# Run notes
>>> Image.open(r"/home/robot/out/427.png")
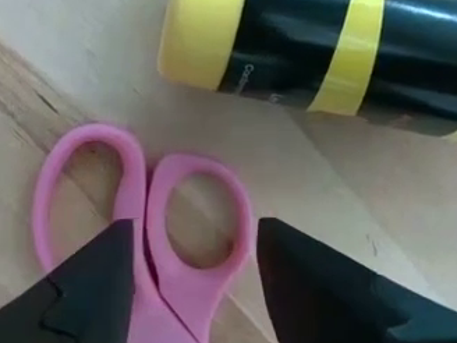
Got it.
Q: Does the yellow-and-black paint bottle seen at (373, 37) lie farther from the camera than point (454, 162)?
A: no
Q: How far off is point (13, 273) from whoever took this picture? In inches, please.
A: 4.6
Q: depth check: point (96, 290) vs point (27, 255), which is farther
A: point (27, 255)
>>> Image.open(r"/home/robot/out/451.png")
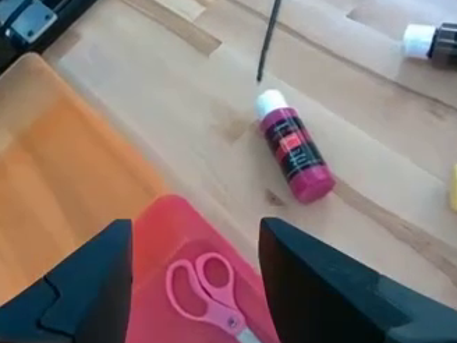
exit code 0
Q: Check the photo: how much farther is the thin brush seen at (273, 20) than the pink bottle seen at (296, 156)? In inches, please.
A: 4.3
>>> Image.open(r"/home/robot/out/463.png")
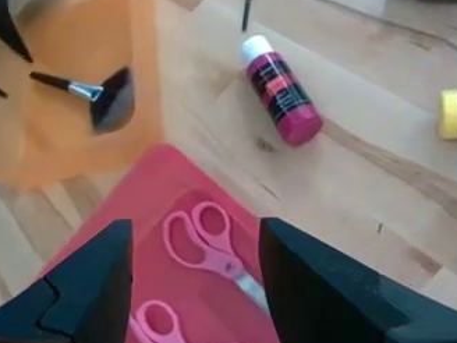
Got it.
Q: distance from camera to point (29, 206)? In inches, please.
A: 17.5
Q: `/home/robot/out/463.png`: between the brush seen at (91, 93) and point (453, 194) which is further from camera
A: brush seen at (91, 93)
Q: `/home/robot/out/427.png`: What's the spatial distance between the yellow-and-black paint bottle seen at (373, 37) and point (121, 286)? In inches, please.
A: 2.6
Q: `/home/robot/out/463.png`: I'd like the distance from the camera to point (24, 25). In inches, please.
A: 21.5
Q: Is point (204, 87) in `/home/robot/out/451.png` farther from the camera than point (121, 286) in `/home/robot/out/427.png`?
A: yes
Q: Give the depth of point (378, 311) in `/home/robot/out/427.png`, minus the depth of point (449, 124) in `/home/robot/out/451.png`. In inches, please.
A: -12.3
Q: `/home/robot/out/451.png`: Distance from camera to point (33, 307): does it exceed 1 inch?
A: yes
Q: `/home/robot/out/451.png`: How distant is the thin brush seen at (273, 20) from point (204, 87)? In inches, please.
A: 3.9
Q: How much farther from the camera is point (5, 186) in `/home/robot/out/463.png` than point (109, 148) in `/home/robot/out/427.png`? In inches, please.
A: 13.8
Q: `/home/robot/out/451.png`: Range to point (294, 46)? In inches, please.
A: 17.8
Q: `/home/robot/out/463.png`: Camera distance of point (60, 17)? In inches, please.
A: 21.2
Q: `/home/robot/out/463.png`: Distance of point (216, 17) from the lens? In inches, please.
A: 18.0
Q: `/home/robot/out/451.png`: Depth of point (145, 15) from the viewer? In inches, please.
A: 21.0
